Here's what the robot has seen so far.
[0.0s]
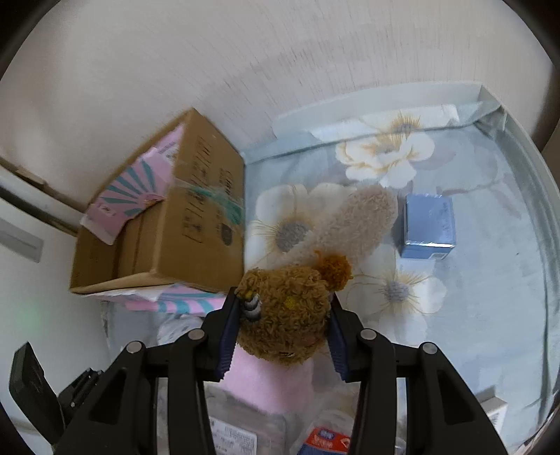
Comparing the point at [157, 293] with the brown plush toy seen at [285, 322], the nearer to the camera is the brown plush toy seen at [285, 322].
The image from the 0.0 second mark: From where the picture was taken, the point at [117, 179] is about 227 millimeters away.
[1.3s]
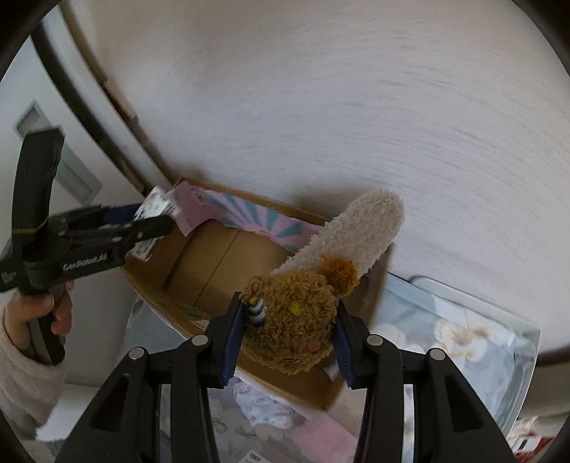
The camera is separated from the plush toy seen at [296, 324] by 92 millimeters.
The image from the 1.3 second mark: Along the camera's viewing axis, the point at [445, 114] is 72 millimeters out.
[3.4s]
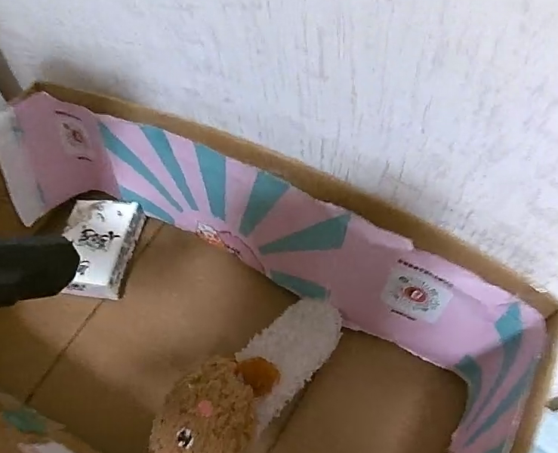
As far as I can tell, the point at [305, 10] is 130 millimeters from the camera.
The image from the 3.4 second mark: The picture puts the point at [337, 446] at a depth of 209 millimeters.
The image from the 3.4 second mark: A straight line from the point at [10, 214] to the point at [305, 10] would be 207 millimeters long.
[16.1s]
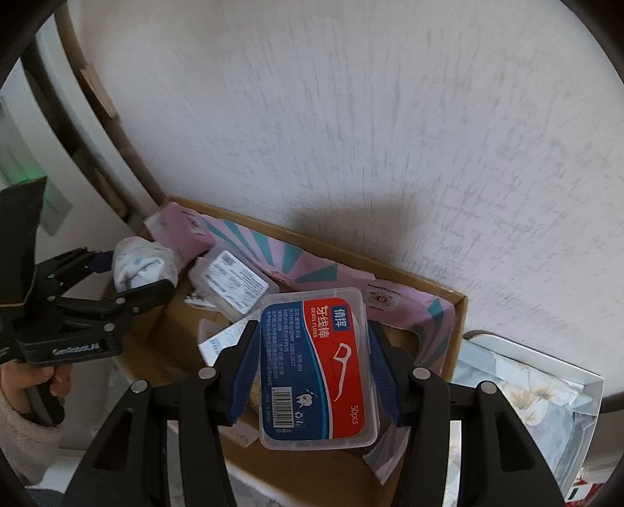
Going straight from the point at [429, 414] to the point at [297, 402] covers 56 millimeters.
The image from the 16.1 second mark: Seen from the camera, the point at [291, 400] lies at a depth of 89 millimeters.
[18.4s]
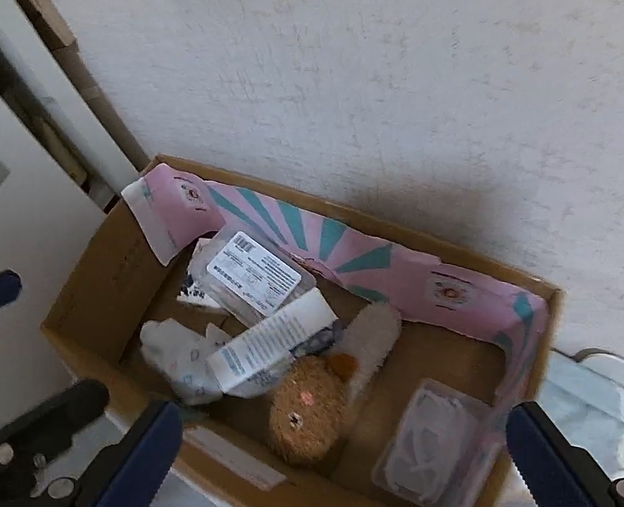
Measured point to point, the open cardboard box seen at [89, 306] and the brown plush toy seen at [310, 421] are 189 millimeters apart.
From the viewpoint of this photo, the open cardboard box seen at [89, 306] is 265 millimeters away.
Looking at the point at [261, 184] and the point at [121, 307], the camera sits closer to the point at [261, 184].
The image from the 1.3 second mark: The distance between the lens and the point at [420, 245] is 163 millimeters.
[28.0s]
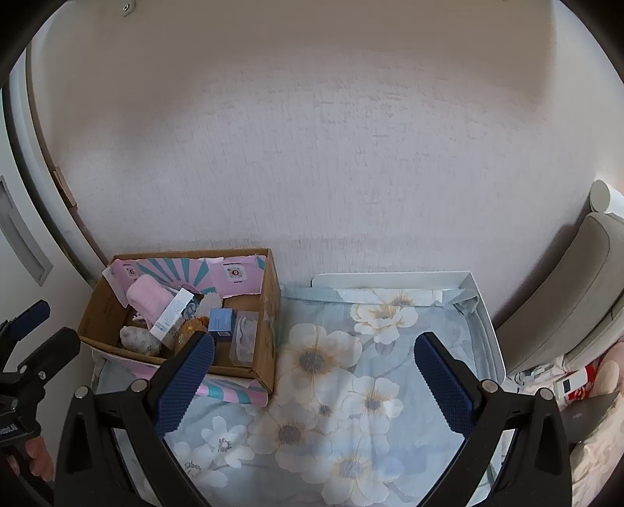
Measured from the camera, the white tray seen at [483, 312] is 277 millimeters away.
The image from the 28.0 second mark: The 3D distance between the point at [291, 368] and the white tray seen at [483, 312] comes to 282 millimeters.
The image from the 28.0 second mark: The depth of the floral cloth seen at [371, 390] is 259 millimeters.
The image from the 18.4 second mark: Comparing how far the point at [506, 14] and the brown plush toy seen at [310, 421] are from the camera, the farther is the brown plush toy seen at [310, 421].
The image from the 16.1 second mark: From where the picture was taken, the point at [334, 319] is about 107 millimeters away.
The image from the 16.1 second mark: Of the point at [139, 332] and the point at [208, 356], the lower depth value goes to the point at [208, 356].
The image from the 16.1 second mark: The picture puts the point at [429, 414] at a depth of 52 millimeters.
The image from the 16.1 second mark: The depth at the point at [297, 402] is 89 millimeters.
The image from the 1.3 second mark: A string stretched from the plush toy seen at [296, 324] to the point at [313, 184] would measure 117 millimeters.
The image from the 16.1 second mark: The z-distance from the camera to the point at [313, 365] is 97 millimeters.
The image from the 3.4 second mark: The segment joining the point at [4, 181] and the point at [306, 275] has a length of 177 millimeters.
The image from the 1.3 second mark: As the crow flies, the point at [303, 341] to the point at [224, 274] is 208 millimeters.
